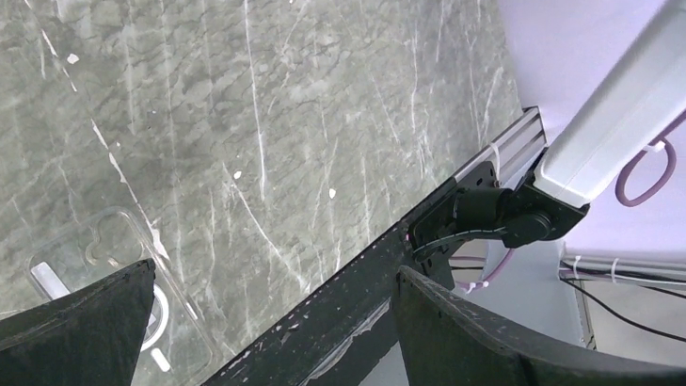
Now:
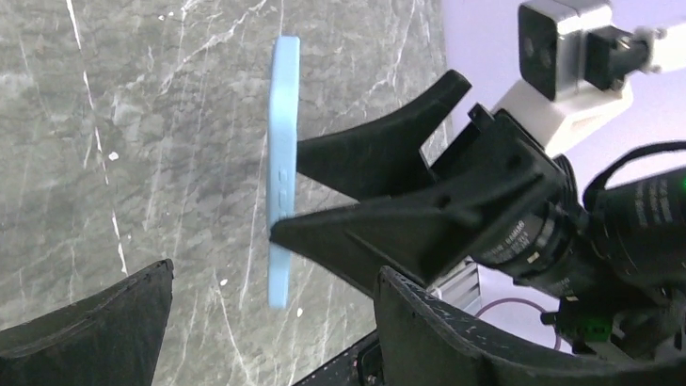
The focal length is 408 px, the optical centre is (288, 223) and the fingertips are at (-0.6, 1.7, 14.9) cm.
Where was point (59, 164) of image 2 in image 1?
[15, 78]
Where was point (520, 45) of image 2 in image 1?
out of view
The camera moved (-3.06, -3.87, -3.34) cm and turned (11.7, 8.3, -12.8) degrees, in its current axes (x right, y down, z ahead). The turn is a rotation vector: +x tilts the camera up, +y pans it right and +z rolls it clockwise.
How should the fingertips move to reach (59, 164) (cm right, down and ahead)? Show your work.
In image 1: (15, 78)
Lens distortion: small
Corrected for the turn = (15, 78) rotated by (-11.7, -8.3, 12.8) degrees = (-24, 91)
Parallax in x = -24 - 59 = -83 px
Pixels from centre = -24 - 288 = -312 px
Depth = (focal length * move right - pixels from centre * move ahead) / parallax = (408 * (-3.06) - (-312) * (-3.34)) / (-83) = (-1248.48 - 1042.08) / (-83) = -2290.56 / (-83) = 27.6 cm
Right of the camera ≈ -15.7 cm
Down from the camera ≈ -4.1 cm
From the fingertips = (right, down, depth) - fingertips = (-15.7, -4.1, 27.6) - (-0.6, 1.7, 14.9) = (-15.1, -5.8, 12.7) cm
Between the fingers? no
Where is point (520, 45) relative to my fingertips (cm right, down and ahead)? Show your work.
In image 1: out of view, so can't triangulate
Depth ≈ 20.8 cm
Right of the camera ≈ 12.0 cm
Down from the camera ≈ -9.2 cm
From the fingertips = (right, down, depth) - fingertips = (12.0, -9.2, 20.8) - (-0.6, 1.7, 14.9) = (12.6, -10.9, 5.9) cm
Between the fingers? no
